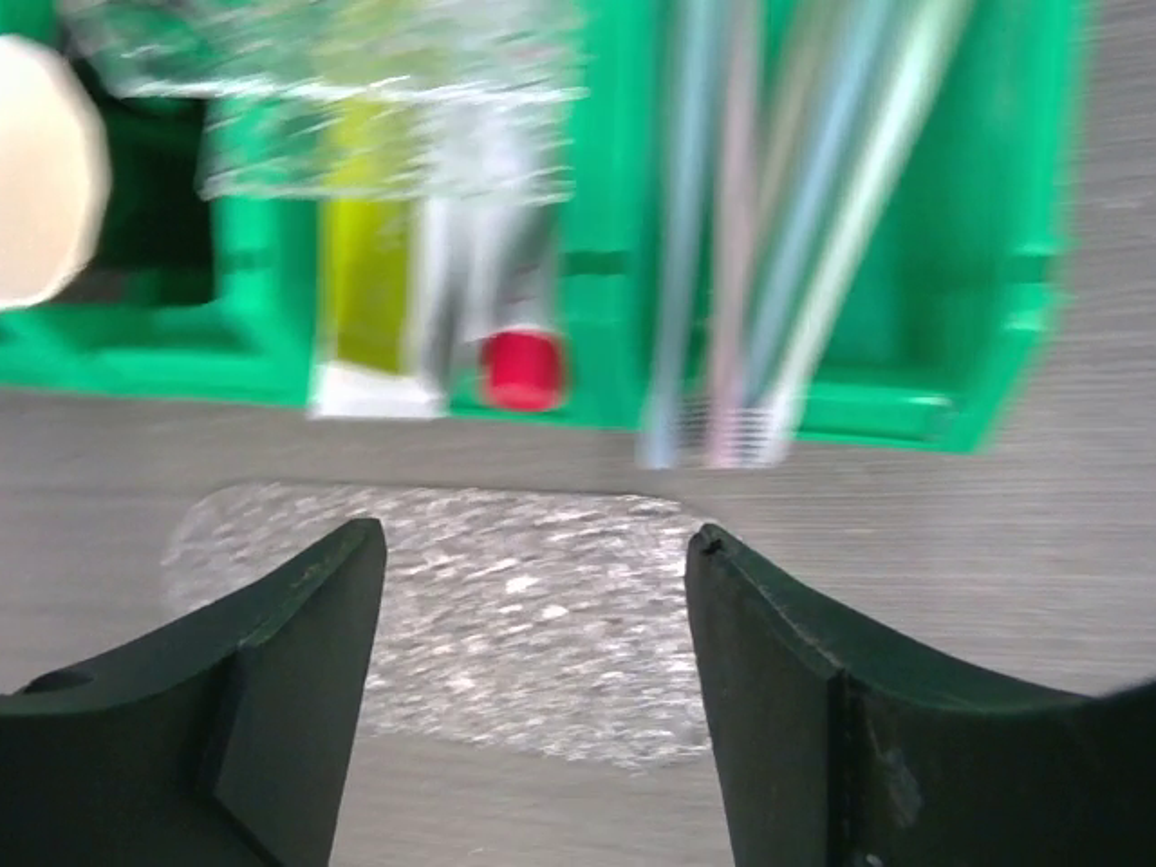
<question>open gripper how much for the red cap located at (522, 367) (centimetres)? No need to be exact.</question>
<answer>3 cm</answer>
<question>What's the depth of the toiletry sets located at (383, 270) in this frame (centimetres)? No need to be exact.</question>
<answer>25 cm</answer>
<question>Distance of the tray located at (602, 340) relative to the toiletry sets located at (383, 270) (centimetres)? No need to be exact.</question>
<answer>7 cm</answer>
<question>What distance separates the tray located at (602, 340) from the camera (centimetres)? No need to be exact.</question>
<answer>24 cm</answer>
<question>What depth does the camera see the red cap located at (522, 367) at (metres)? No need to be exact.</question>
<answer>0.25 m</answer>
